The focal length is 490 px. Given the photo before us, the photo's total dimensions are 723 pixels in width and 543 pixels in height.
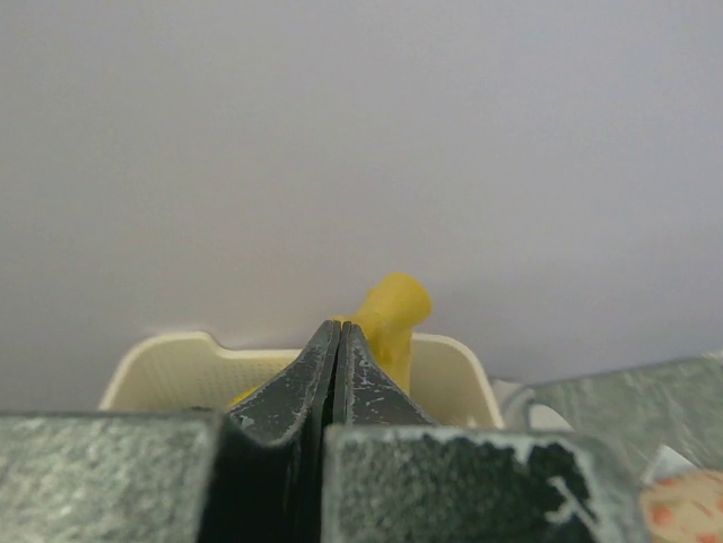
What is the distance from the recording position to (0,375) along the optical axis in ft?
1.638

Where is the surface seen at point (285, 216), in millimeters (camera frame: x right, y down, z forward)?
(-67, -48, 427)

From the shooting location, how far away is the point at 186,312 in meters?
0.489

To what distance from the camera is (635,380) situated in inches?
29.00

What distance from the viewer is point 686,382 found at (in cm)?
73.7

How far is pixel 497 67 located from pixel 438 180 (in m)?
0.104

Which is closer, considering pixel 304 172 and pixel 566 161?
pixel 304 172

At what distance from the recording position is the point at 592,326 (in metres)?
0.651

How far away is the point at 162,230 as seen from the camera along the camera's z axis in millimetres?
412

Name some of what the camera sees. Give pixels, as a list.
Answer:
- yellow fabric (394, 317)

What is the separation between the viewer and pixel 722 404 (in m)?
0.715

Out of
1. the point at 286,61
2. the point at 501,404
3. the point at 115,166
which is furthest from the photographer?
the point at 501,404

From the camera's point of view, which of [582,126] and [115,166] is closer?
[115,166]

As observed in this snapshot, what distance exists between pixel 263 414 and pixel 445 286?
0.468 meters

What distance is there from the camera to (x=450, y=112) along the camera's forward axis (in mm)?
385

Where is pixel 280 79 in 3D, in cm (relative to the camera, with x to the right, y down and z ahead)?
(-5.7, -13.4, 34.1)

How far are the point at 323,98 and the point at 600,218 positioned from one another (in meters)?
0.323

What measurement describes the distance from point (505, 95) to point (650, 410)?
558mm
